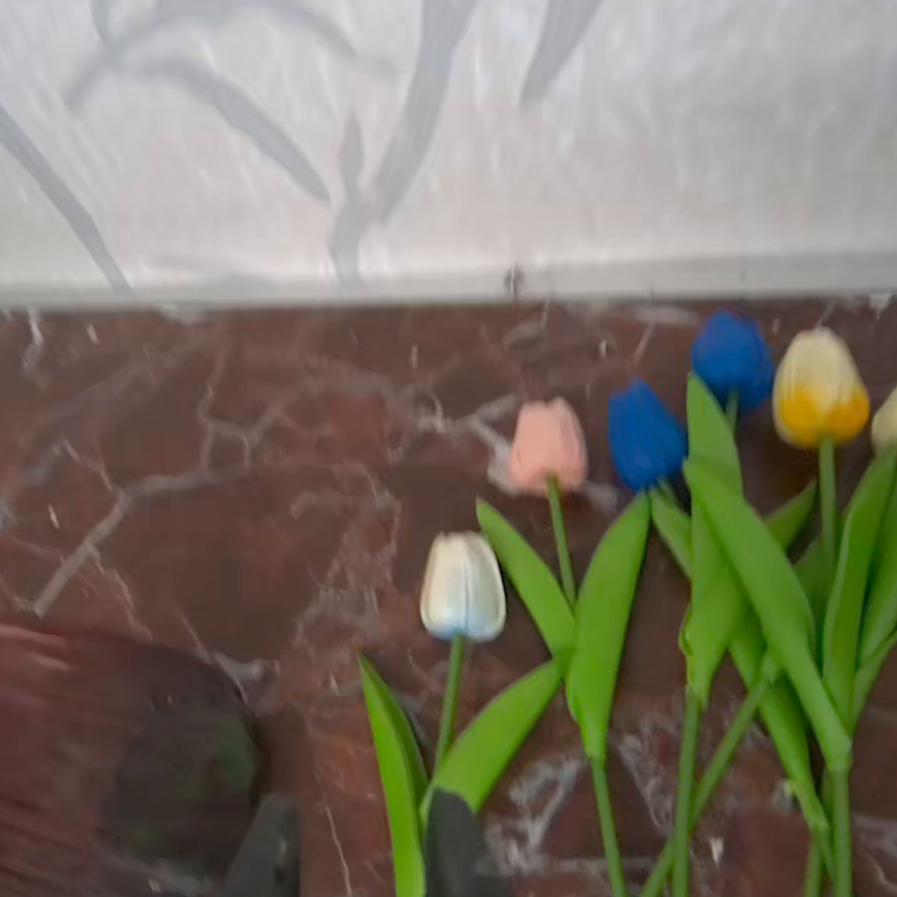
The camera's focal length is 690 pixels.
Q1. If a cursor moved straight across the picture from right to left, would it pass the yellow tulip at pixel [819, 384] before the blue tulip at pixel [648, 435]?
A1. Yes.

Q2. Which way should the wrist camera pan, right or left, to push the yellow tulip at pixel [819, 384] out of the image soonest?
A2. Left.

